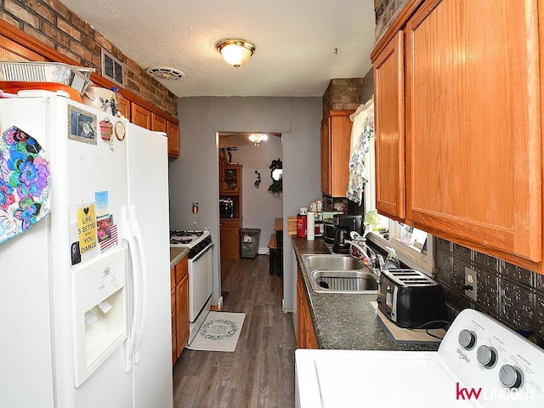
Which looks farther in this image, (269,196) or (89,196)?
(269,196)

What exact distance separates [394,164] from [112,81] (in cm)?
217

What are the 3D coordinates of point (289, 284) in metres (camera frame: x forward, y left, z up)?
(3.67, -0.21, -0.95)

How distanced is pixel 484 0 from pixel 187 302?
9.43ft

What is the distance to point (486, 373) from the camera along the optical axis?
2.60 ft

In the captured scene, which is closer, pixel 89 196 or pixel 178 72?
pixel 89 196

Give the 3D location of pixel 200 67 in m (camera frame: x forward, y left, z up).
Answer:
(2.78, 0.64, 1.22)

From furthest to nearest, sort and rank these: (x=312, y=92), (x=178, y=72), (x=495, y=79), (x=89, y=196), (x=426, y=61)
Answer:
(x=312, y=92) → (x=178, y=72) → (x=89, y=196) → (x=426, y=61) → (x=495, y=79)

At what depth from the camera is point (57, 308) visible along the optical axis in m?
1.01

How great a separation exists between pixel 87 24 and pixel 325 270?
2298 millimetres

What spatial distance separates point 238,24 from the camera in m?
2.02

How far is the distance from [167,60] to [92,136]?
1.79 m

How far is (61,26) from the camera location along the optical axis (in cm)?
180

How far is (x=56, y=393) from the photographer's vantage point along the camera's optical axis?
1.02 meters

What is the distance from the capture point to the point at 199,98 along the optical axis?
370 centimetres

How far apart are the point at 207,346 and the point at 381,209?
7.52 feet

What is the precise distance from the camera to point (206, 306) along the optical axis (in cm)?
359

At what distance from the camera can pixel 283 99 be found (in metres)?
3.66

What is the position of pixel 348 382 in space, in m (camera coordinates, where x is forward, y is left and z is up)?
(0.89, -0.22, -0.51)

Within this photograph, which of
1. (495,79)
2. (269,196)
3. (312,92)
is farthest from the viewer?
(269,196)

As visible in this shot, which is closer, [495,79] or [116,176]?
[495,79]

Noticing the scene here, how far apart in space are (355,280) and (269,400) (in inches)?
41.3

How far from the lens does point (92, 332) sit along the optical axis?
122 cm
